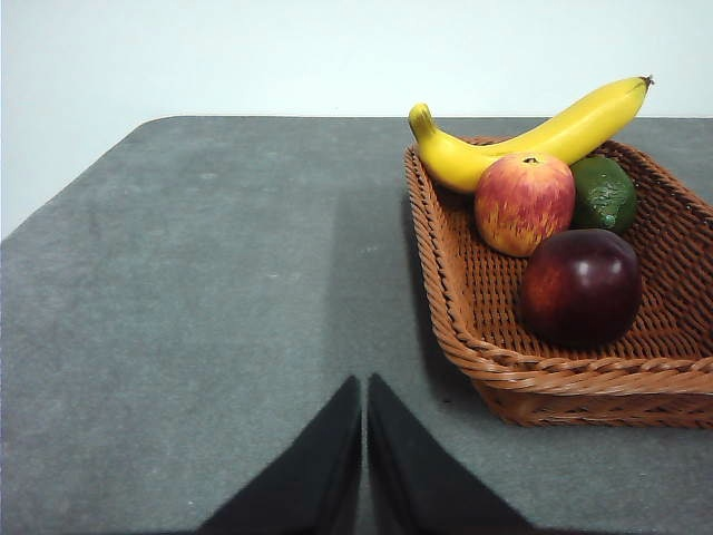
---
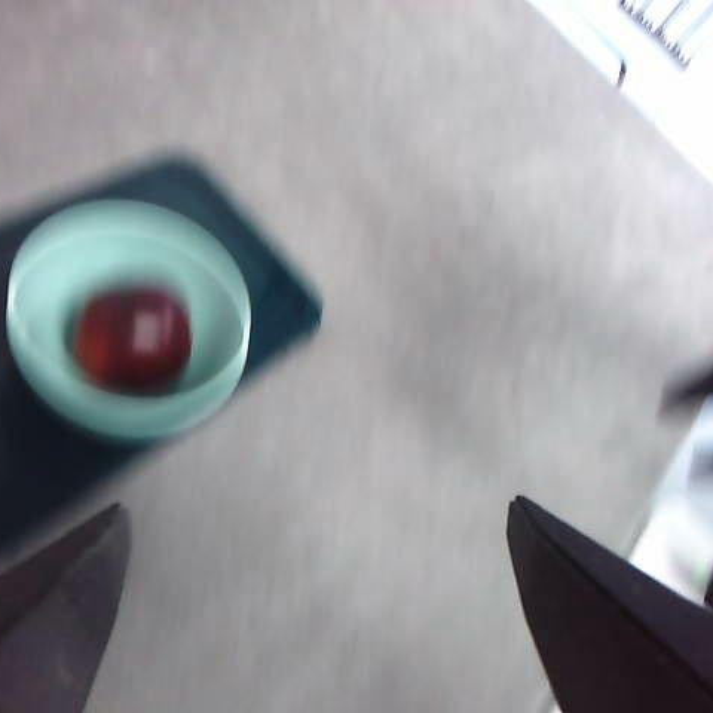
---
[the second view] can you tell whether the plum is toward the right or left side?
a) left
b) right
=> a
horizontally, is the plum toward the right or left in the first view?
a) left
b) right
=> b
